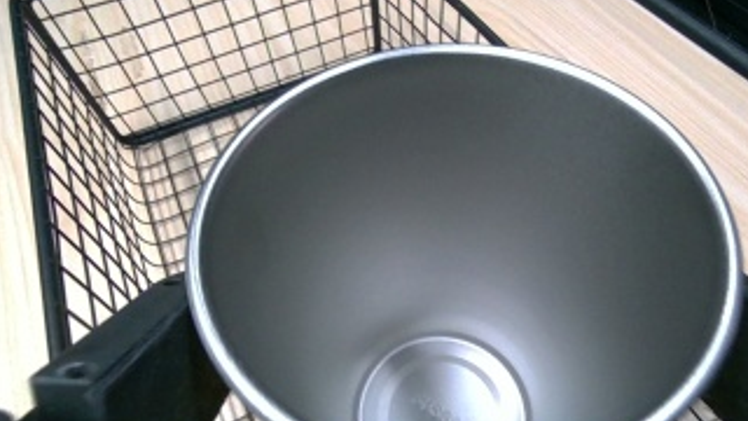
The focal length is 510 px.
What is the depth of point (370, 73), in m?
0.09
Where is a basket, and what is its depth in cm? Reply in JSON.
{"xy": [31, 83], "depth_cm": 16.0}
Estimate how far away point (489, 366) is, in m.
0.12
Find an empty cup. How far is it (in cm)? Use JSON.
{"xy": [463, 258], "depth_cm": 11.0}
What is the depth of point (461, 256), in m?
0.11
